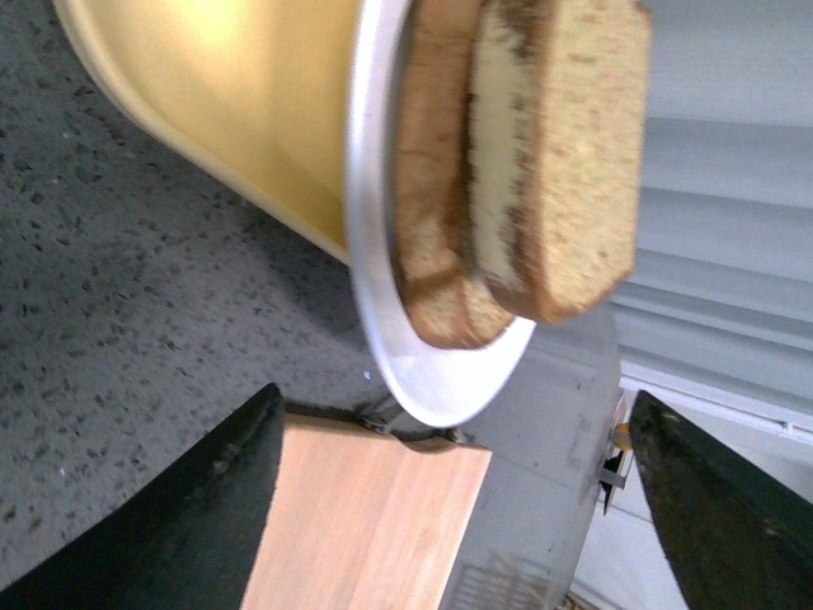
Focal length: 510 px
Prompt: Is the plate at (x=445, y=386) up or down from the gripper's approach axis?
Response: down

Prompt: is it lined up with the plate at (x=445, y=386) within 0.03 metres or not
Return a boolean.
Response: false

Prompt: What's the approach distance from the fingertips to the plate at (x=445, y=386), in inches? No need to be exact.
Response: 3

